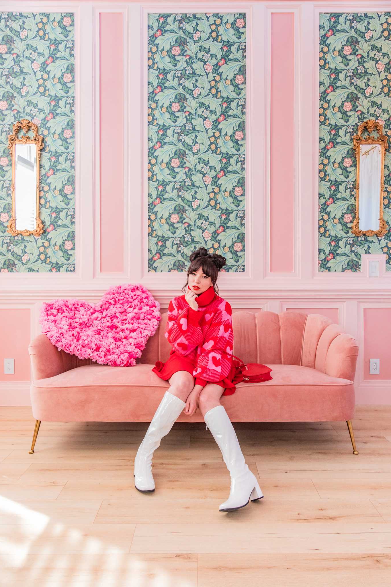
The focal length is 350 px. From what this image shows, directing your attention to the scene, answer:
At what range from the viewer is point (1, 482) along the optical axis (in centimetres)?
174

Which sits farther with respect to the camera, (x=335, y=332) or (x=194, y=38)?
(x=194, y=38)

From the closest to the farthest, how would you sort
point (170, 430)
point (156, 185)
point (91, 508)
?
point (91, 508) → point (170, 430) → point (156, 185)

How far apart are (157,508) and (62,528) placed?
39 cm

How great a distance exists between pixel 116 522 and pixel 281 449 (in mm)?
1059

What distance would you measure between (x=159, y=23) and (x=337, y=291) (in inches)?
98.6

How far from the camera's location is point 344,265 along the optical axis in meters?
2.83

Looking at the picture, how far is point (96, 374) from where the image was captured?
6.95 ft

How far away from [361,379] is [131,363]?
1.84 meters

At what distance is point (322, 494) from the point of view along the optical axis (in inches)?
65.1

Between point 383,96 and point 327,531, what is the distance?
9.87 feet

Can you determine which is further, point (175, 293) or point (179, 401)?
point (175, 293)

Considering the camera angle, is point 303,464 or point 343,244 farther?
point 343,244

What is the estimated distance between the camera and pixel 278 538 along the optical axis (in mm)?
1373

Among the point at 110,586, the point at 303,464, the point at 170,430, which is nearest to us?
the point at 110,586

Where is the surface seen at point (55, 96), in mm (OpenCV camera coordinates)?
(-1102, -1546, 2778)

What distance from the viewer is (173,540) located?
53.7 inches

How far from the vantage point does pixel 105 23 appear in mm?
2740

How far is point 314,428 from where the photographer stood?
95.1 inches

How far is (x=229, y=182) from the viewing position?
110 inches

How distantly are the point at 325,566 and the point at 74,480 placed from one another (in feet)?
3.89

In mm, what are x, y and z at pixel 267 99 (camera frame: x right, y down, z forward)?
(564, -1510, 2762)

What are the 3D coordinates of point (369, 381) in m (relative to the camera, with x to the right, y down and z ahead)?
(1.40, 0.70, 2.85)
